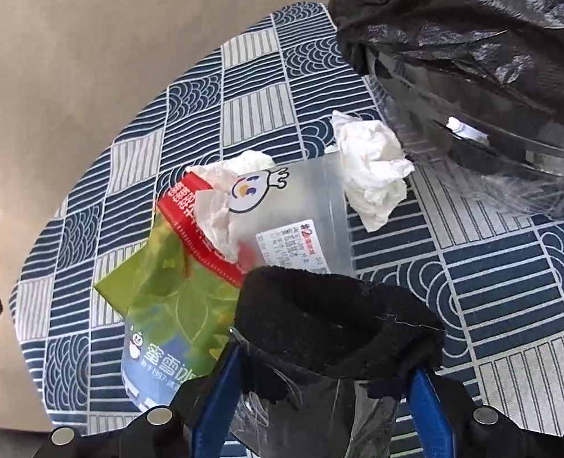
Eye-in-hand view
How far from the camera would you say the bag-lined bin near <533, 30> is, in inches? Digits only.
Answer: 3.1
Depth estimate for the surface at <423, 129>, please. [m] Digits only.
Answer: 0.192
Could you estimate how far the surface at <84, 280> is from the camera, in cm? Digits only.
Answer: 30.2
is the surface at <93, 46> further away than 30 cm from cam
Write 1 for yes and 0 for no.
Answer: 1
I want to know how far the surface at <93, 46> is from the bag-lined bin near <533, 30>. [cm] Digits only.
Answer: 60.3
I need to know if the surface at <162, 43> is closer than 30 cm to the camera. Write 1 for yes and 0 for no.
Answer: 0
